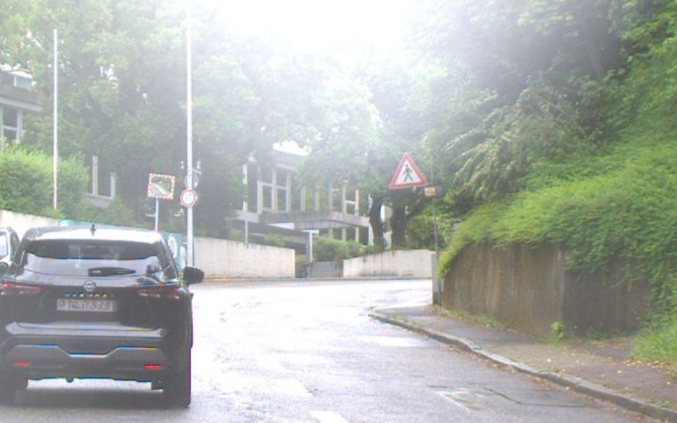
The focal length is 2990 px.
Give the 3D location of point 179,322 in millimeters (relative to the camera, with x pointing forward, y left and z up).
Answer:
(25375, 1347, -937)

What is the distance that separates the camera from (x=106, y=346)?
83.1ft

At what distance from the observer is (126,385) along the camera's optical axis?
25.4 metres

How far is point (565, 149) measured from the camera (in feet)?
156

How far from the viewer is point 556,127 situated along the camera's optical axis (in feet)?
154

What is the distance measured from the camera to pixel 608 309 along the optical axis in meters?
42.8

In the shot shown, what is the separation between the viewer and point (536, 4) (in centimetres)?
4890

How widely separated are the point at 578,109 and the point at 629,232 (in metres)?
5.34

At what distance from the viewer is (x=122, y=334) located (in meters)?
25.3

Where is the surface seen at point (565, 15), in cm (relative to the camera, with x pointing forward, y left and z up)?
(4883, -369, 316)

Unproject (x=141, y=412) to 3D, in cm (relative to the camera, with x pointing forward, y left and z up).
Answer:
(2580, 171, -172)

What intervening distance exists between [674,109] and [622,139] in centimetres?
141

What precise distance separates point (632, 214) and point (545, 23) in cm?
695

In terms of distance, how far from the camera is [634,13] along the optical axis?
158ft

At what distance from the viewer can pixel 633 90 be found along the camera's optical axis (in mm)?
48323

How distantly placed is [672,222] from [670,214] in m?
0.17
